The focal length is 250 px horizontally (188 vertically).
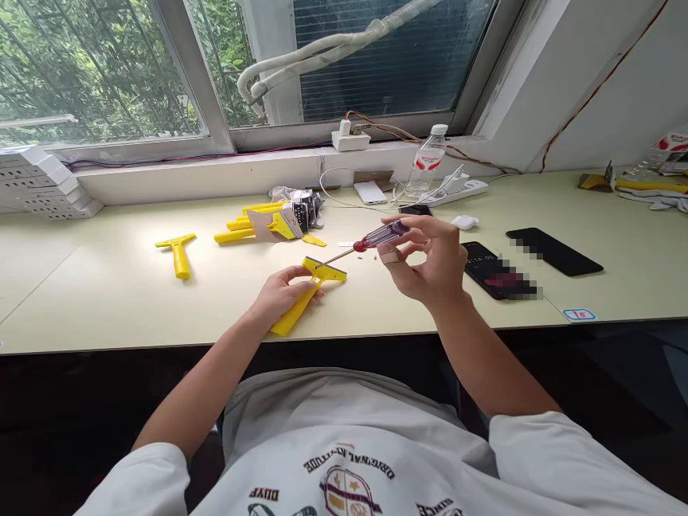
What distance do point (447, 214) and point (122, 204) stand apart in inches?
39.03

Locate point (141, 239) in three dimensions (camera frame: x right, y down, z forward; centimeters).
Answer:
(-53.3, -6.4, 58.3)

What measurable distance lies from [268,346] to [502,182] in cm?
88.5

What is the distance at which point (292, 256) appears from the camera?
55.4 cm

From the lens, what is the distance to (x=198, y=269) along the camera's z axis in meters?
0.518

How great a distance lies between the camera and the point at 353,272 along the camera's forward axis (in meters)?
0.524

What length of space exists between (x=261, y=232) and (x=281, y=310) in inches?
11.41

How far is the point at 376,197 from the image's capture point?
73.7 centimetres

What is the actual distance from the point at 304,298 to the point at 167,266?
35.6 centimetres

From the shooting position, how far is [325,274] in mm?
477

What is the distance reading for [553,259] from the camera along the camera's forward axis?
586mm

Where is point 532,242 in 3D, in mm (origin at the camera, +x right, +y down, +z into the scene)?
(388, -44, 616)

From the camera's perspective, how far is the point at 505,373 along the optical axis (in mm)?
337

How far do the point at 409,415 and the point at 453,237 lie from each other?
14.75 inches

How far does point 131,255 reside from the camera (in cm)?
53.8

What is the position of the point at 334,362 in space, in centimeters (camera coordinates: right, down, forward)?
(-2.6, 30.0, 55.9)

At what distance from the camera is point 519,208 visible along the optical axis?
0.707m

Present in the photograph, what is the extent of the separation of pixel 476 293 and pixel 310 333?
30.3cm
